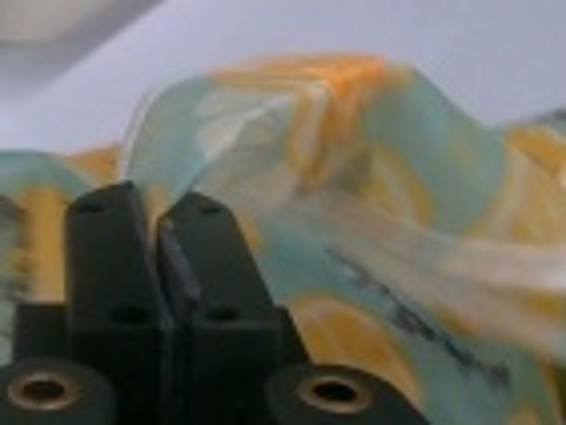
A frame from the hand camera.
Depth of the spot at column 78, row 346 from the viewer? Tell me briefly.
Measured from the camera, the spot at column 78, row 346 is 82 mm away.
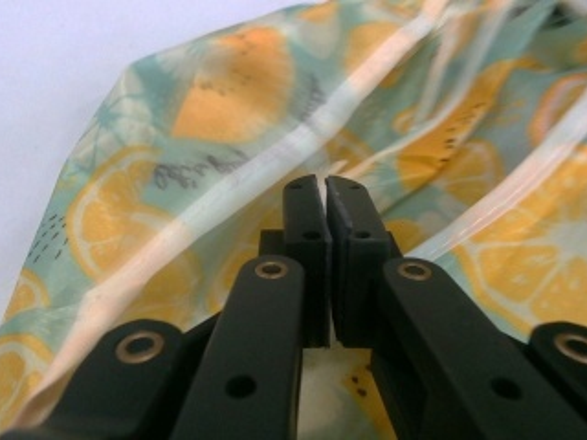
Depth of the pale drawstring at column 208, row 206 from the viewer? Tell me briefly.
Measured from the camera, the pale drawstring at column 208, row 206 is 117 mm away.
